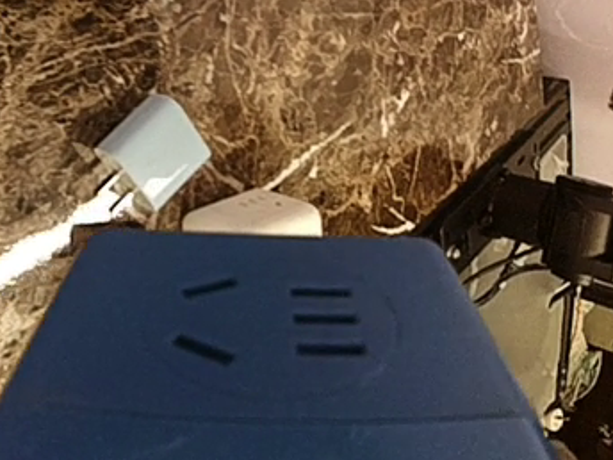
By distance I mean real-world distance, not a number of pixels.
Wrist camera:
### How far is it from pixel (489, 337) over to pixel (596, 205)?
~46.1 cm

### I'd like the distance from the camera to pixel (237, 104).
~34.5 cm

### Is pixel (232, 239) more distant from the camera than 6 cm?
yes

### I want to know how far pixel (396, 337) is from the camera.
~7.1 cm

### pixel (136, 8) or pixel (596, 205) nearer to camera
pixel (136, 8)

